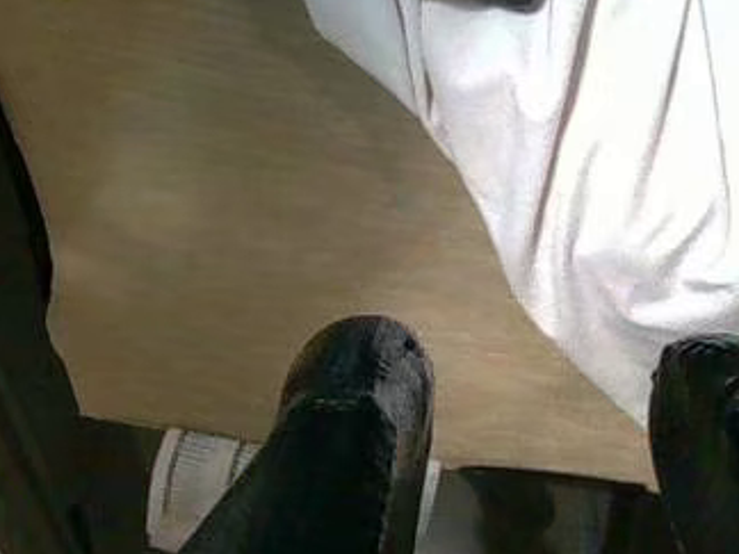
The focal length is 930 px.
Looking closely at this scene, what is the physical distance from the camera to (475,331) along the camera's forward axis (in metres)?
0.39

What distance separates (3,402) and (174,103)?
0.29 metres

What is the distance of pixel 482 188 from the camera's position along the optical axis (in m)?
0.32

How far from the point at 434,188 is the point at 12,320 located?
0.896ft

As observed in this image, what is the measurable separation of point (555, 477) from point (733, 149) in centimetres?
22.1

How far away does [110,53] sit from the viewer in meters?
0.37

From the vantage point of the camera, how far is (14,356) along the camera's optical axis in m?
0.54

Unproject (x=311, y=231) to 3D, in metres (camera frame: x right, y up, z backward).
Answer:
(-0.023, 0.019, -0.385)

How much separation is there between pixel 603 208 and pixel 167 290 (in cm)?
21.7

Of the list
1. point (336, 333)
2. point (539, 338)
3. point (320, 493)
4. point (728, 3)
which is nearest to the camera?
point (320, 493)

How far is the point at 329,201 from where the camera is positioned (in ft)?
1.23

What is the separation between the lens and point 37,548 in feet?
2.20

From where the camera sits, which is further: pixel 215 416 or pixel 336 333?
pixel 215 416

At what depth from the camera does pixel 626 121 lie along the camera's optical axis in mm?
290

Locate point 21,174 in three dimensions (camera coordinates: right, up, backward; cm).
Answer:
(-15.3, 4.6, -42.7)

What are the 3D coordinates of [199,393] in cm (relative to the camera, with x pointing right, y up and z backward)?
(-8.3, -5.7, -46.6)

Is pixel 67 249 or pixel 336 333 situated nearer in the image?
pixel 336 333

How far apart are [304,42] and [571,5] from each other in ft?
0.33

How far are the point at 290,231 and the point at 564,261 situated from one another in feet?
0.41

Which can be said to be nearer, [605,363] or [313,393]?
[313,393]

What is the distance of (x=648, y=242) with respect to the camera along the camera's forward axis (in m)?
0.30

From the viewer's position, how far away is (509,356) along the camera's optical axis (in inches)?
15.53

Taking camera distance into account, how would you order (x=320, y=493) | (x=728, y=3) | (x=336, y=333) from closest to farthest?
(x=320, y=493), (x=336, y=333), (x=728, y=3)
